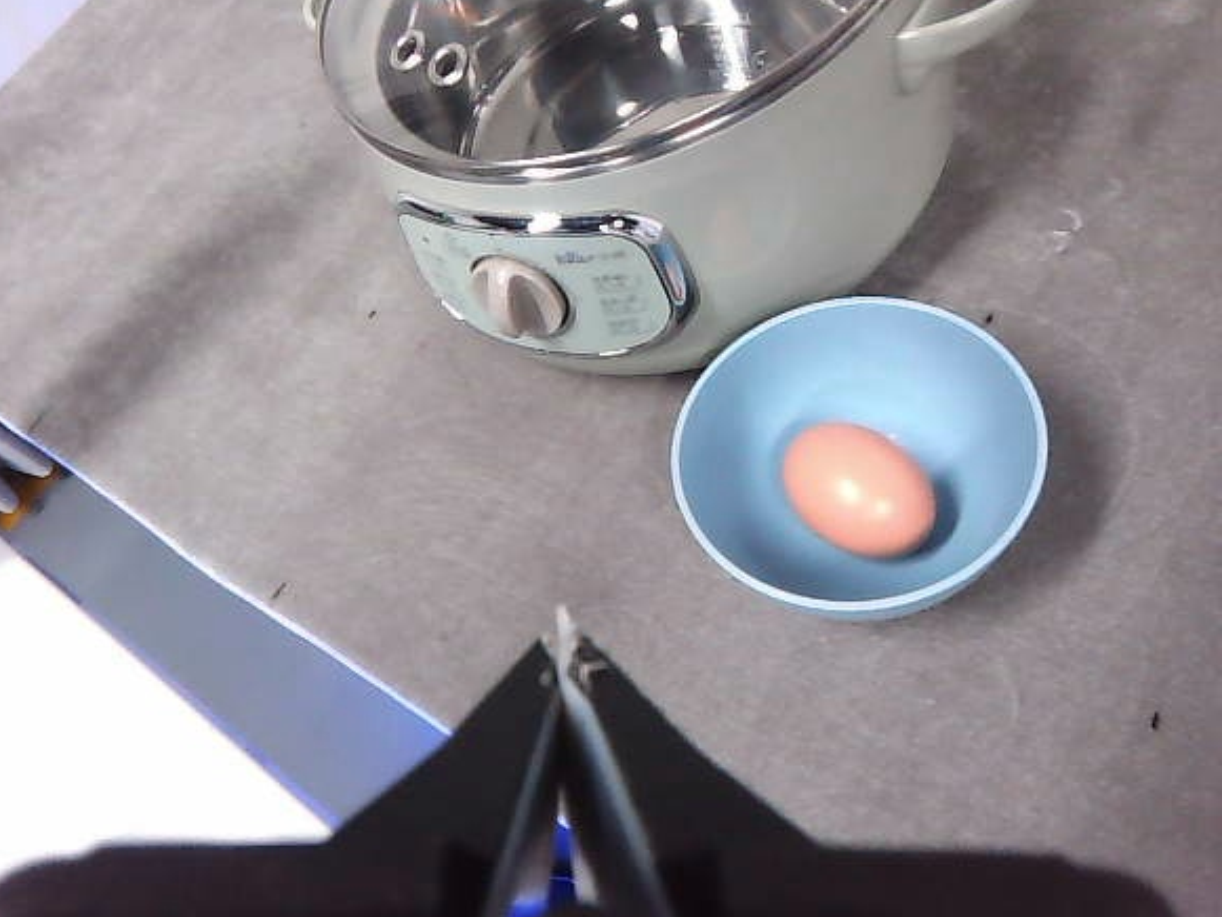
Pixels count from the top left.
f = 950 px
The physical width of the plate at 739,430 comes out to 12.1 centimetres.
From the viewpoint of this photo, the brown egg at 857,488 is 33.0 centimetres away.
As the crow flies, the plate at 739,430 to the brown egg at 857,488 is 5.3 centimetres.
